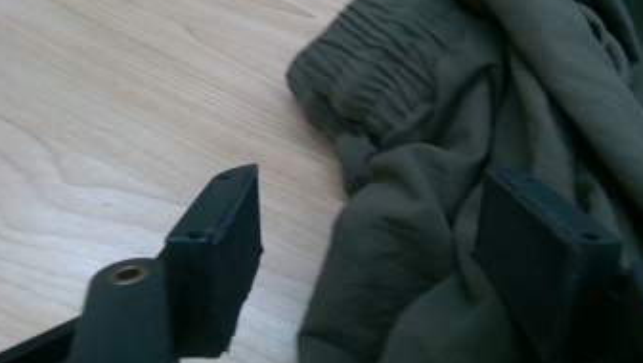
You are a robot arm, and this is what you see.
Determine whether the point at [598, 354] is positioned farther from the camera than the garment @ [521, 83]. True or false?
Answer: False
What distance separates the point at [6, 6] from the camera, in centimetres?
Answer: 23.1 centimetres or so.
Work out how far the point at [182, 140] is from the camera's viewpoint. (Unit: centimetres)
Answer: About 19.1 centimetres from the camera.
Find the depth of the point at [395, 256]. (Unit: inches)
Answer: The point at [395, 256] sits about 4.1 inches away.
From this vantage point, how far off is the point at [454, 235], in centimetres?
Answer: Roughly 10.5 centimetres from the viewpoint.
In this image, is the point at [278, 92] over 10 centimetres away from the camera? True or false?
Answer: True
